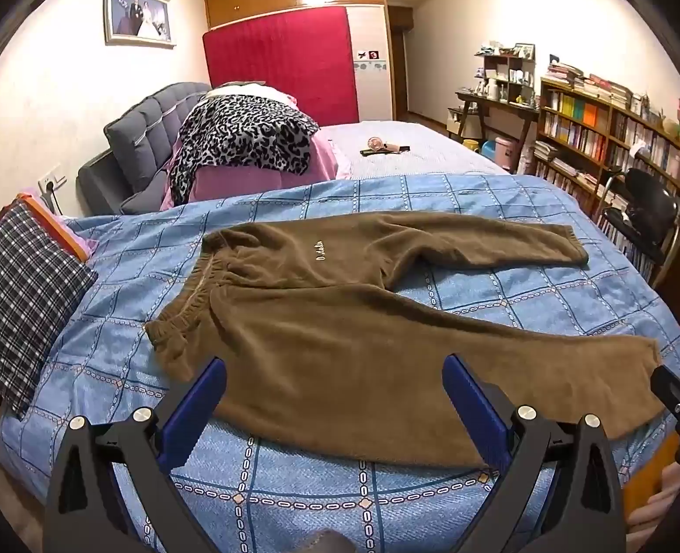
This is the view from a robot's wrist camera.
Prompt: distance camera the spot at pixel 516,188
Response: 65.6 cm

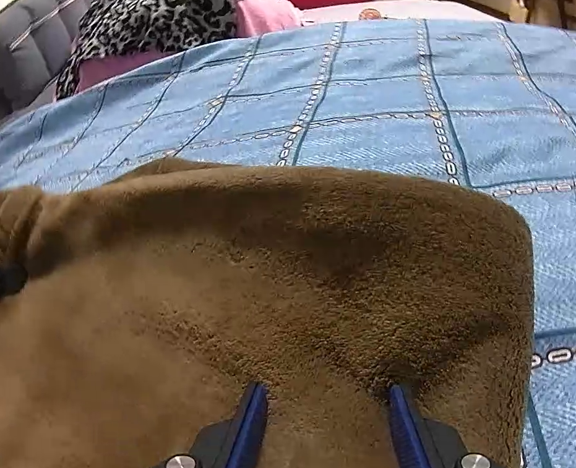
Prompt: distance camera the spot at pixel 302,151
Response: 31.1 cm

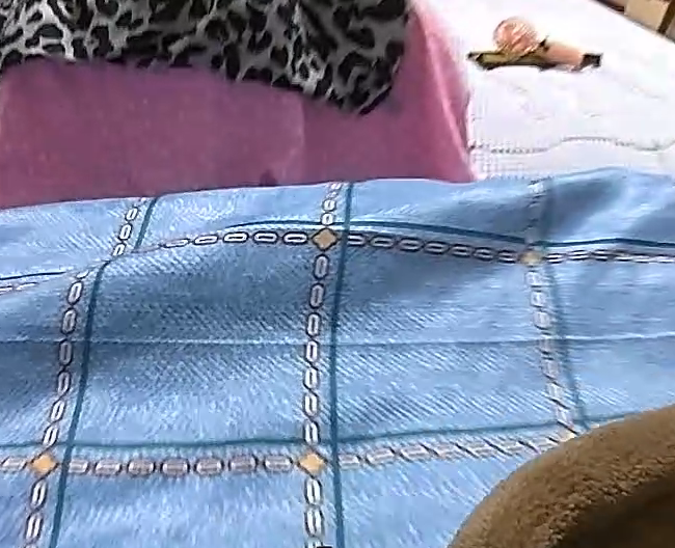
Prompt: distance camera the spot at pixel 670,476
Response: 13.9 cm

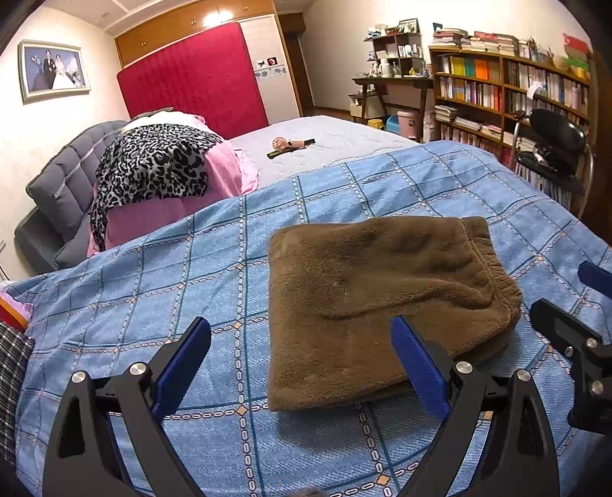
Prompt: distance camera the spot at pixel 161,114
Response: 145.2 cm

